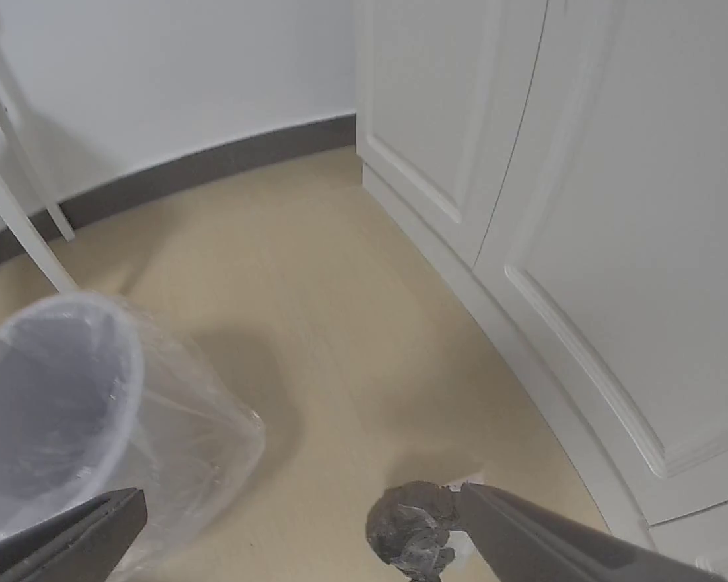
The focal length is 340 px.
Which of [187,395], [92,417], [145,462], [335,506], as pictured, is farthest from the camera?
[335,506]

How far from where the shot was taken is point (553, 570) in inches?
1.98

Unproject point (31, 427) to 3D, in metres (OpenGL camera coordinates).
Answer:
(-0.342, -0.138, -0.231)

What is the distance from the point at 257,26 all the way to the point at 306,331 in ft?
2.210

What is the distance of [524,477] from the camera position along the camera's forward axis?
1.315ft

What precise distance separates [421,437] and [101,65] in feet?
2.994

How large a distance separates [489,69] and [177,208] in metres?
0.724

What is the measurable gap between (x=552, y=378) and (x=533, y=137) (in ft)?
0.945

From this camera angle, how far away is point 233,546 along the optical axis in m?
0.317

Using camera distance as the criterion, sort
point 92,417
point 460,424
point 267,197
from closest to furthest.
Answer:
1. point 92,417
2. point 460,424
3. point 267,197

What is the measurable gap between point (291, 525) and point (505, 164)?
0.491m

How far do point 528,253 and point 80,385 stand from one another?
0.530m

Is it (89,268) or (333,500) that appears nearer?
(333,500)

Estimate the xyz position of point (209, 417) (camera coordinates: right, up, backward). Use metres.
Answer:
(-0.129, -0.107, -0.257)

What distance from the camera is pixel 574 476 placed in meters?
0.399

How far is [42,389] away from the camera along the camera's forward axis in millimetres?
248

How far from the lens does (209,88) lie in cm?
67.3

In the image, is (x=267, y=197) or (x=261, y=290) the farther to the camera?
(x=267, y=197)

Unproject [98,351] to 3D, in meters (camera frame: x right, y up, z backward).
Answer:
(-0.253, -0.055, -0.262)

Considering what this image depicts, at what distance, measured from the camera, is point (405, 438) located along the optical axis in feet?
1.408

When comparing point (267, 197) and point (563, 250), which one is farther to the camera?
point (267, 197)

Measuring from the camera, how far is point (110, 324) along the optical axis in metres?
0.238

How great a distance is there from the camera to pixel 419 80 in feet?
1.522
